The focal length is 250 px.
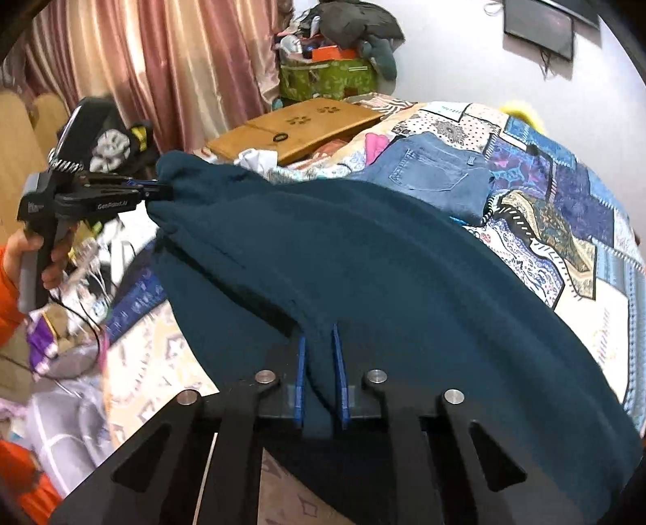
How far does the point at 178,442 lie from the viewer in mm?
44

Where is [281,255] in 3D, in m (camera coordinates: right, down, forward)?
(-0.026, -0.005, 0.156)

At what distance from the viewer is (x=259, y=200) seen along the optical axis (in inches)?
7.76

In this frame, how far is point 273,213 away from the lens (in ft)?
0.606

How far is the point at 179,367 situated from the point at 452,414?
5.70 inches

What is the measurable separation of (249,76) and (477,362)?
6.039ft

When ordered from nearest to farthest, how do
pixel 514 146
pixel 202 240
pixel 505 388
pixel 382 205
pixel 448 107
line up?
pixel 505 388, pixel 202 240, pixel 382 205, pixel 514 146, pixel 448 107

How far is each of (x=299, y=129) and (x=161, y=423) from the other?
737mm

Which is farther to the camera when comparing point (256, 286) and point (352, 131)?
point (352, 131)

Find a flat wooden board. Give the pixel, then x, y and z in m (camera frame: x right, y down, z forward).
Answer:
(299,124), at (-0.068, -0.418, 0.677)

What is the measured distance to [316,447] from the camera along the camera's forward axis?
83mm

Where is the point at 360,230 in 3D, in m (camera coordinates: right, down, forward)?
(0.026, -0.023, 0.174)

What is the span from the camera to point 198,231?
0.173 metres

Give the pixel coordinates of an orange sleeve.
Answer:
(6, 291)

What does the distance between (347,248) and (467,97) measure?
157.6 cm

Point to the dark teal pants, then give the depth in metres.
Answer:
[364,282], 0.148 metres

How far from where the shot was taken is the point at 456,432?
0.158ft

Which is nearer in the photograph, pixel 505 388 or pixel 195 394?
pixel 195 394

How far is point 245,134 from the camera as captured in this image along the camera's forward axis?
668mm

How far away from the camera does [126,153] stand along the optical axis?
2.815 ft
